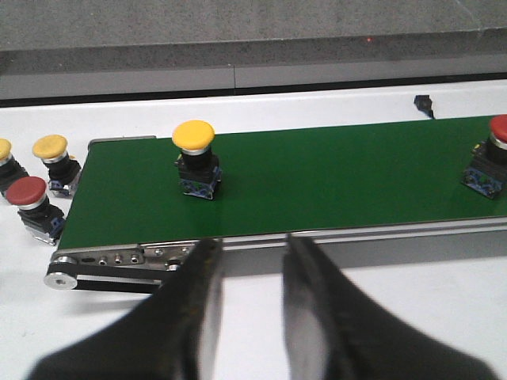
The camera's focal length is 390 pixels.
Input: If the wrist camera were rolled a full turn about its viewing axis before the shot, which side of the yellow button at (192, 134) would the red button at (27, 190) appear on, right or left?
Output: left
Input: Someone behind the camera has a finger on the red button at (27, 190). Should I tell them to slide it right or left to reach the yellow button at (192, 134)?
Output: right
